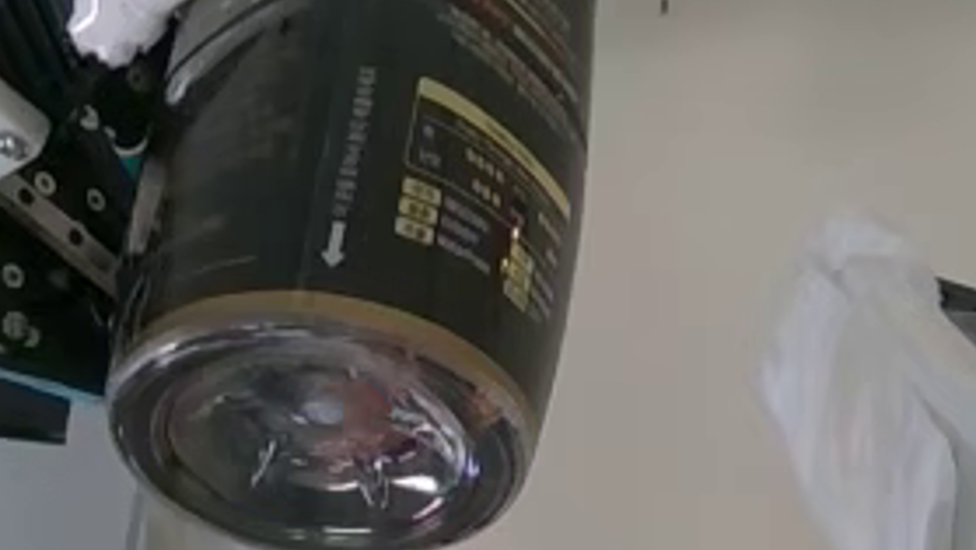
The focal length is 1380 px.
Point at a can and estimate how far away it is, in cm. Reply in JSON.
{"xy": [351, 292], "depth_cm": 18.2}
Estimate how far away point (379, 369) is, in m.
0.184
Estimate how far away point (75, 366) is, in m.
0.306
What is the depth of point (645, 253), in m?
0.507
